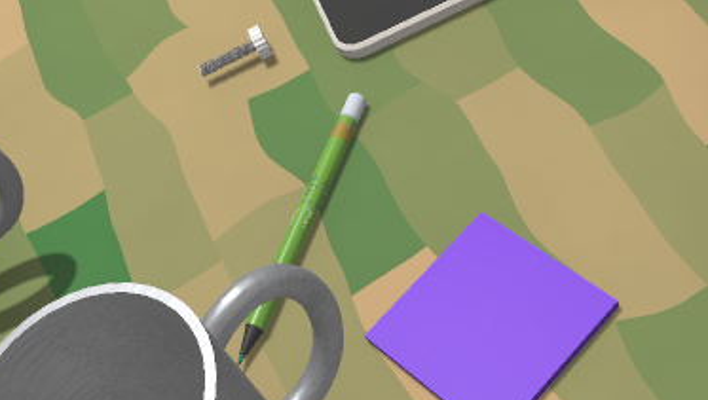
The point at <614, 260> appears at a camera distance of 412 mm.
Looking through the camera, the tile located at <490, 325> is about 408 mm away.
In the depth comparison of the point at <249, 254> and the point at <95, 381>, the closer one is the point at <95, 381>.
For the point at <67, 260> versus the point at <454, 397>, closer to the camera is the point at <454, 397>.
